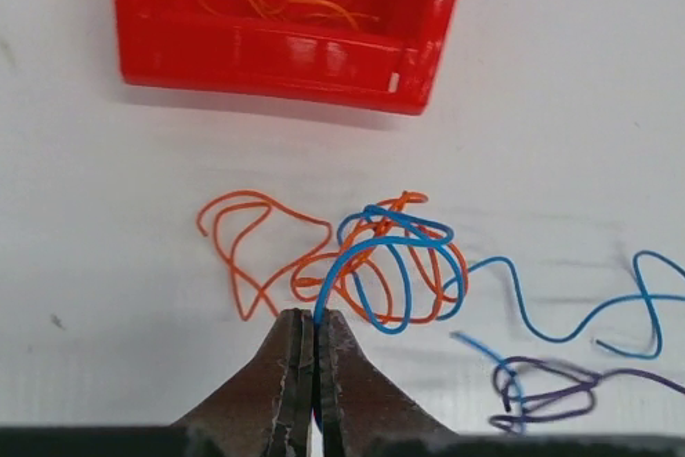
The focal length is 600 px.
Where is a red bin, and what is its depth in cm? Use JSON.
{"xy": [289, 6], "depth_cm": 26.4}
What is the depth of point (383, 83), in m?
0.23
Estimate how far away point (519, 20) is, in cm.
29.3
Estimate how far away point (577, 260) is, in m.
0.27
